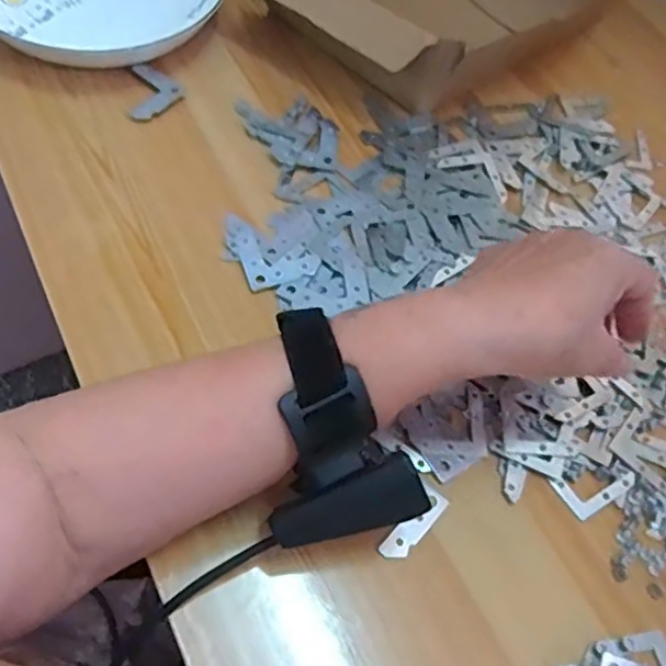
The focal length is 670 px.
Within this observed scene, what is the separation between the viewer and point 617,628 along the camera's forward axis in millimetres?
336

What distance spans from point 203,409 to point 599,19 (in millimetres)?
548

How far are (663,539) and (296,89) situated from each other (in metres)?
0.385

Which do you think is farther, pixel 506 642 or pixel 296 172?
pixel 296 172

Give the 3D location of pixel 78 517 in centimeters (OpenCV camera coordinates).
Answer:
(-9.9, 7.2, 24.6)

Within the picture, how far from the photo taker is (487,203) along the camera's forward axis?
478mm

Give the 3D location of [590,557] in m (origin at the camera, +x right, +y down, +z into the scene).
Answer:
(0.130, 0.116, 0.355)

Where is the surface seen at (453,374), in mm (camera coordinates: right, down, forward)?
(49, 18, 288)

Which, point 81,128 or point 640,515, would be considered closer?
point 640,515

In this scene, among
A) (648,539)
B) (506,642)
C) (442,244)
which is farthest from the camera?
(442,244)

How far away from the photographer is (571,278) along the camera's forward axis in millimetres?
304

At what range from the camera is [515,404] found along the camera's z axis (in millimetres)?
389

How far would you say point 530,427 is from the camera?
384 millimetres

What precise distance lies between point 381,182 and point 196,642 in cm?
32.2

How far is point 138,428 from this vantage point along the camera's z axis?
0.833 ft

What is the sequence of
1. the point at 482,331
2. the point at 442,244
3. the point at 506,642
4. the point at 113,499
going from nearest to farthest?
1. the point at 113,499
2. the point at 482,331
3. the point at 506,642
4. the point at 442,244

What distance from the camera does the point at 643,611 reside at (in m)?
0.343

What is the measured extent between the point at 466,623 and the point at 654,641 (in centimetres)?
9.0

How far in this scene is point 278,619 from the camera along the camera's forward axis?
30.6cm

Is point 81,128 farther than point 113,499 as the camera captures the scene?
Yes

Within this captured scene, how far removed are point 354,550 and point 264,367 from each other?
4.59 inches

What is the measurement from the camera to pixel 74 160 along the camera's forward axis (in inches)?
17.66
